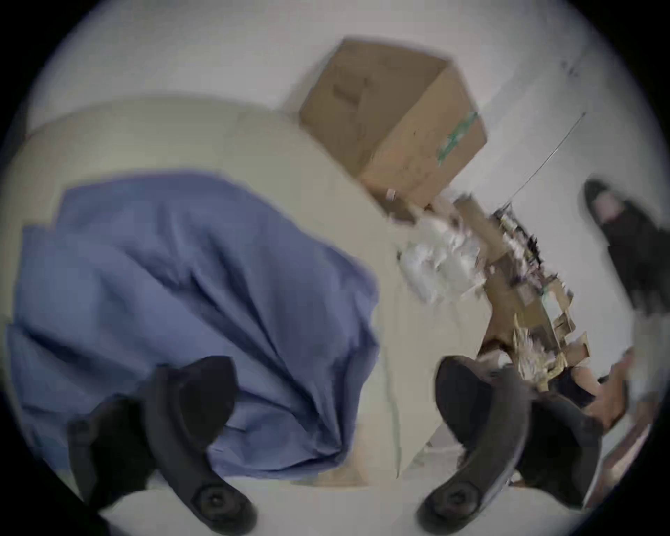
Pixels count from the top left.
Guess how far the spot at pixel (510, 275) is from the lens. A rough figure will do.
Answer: 44 in
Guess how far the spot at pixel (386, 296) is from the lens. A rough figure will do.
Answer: 13 in
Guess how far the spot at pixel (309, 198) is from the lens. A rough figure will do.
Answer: 15 in
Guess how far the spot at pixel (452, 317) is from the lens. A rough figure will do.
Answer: 17 in
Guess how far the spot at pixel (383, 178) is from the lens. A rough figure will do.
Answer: 25 in
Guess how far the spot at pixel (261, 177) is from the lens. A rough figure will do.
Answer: 13 in
